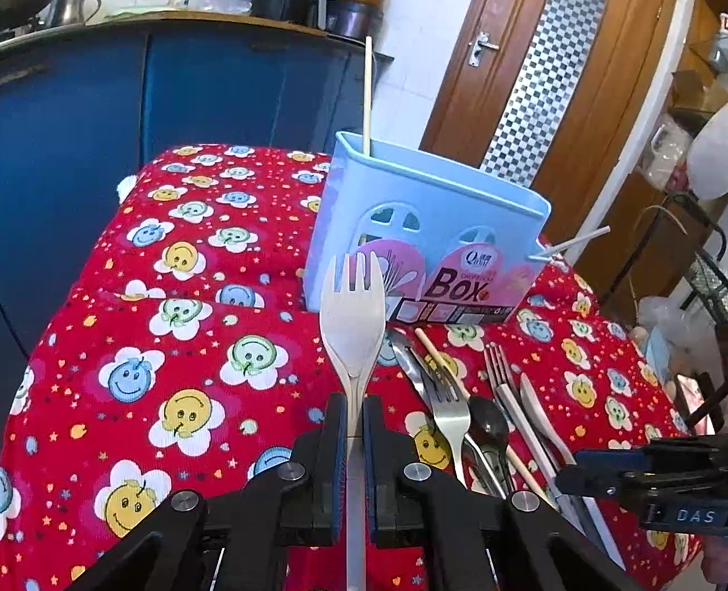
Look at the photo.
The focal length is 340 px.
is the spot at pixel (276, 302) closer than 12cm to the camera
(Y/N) N.
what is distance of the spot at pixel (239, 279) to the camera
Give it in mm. About 257mm.
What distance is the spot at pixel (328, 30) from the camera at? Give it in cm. About 112.7cm.
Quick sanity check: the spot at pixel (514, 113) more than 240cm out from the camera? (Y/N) N.
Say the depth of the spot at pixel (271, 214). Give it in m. About 0.316m.
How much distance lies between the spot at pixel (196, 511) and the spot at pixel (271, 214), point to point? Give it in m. About 0.290m.
